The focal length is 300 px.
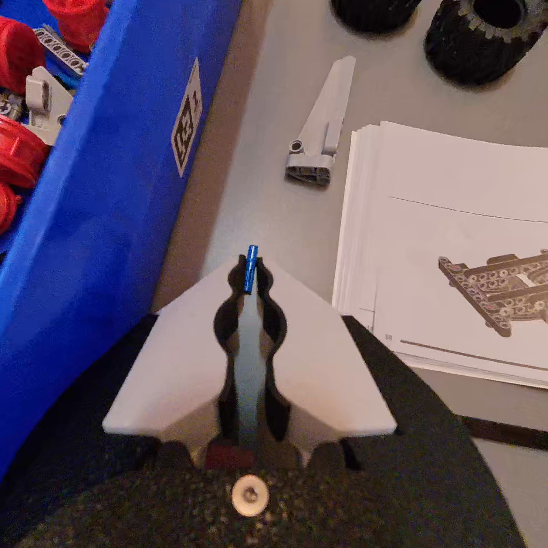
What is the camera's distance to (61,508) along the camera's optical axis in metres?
0.046

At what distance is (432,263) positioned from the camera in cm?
16.3

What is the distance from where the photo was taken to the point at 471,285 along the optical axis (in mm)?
162

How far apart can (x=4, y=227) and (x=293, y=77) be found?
17.5 cm

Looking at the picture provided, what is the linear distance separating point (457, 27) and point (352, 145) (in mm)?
79

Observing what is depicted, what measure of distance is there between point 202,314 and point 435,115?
0.181 metres

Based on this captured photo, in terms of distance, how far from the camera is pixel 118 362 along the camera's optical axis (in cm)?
7.5

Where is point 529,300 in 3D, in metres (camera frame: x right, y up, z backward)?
(0.127, -0.015, -0.159)

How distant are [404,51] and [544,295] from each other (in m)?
0.160

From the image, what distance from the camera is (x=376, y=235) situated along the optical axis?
0.538 ft

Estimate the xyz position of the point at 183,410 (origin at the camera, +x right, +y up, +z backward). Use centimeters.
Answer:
(-2.1, -3.1, -6.4)

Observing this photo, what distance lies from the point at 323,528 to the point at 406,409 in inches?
1.35

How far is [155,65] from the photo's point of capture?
8.4cm

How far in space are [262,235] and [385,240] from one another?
0.065 m

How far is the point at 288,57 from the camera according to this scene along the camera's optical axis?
0.188 meters

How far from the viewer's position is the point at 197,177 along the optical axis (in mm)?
163

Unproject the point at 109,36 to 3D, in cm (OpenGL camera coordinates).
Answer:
(-3.5, 4.9, -6.3)

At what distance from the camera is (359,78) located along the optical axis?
0.621 feet
